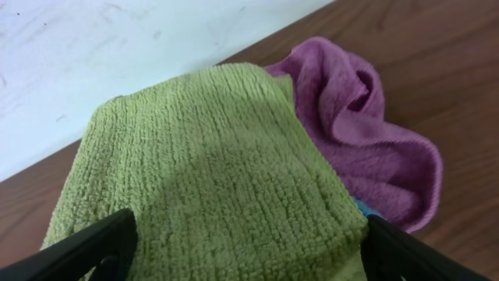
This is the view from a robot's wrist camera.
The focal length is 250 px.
* **gap fingertips the purple cloth located at (366, 132):** 11.7 centimeters
